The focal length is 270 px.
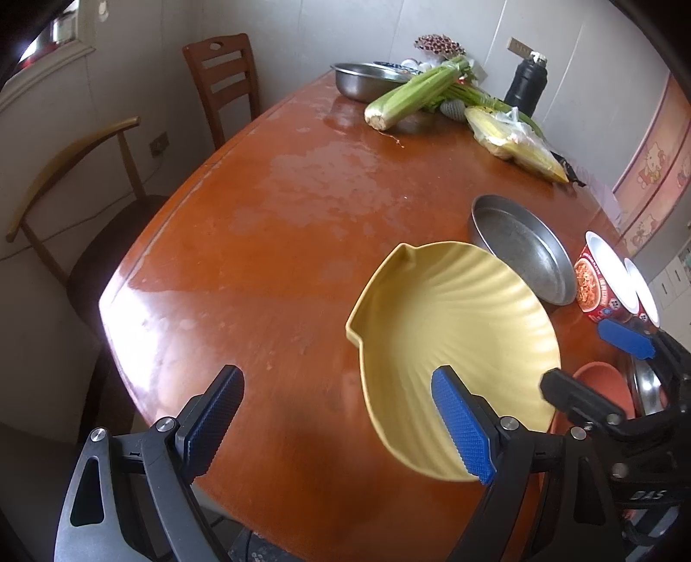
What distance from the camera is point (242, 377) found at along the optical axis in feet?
0.358

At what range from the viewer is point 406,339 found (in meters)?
0.153

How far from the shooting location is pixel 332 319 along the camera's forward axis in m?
0.161

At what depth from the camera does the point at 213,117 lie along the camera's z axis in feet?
2.323

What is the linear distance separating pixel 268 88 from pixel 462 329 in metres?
1.295

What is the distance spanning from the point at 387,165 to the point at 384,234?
119 mm

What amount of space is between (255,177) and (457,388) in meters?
0.241

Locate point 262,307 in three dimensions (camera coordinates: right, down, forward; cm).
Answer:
(-4.8, 0.7, 15.8)

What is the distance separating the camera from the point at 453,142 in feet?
1.170

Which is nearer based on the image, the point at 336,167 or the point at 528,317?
the point at 528,317

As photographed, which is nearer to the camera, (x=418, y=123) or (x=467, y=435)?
(x=467, y=435)

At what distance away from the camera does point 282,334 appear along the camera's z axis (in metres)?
0.150

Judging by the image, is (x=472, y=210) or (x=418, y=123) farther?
(x=418, y=123)

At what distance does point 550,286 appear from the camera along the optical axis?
205 millimetres

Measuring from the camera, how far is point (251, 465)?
0.109m

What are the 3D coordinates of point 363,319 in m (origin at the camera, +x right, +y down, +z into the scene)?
(0.012, 0.013, 0.139)

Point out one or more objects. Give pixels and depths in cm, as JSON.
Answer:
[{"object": "metal basin", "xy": [363, 78], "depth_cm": 35.0}, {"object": "round wooden table", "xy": [268, 242], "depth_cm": 18.7}]

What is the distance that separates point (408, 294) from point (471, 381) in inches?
2.70
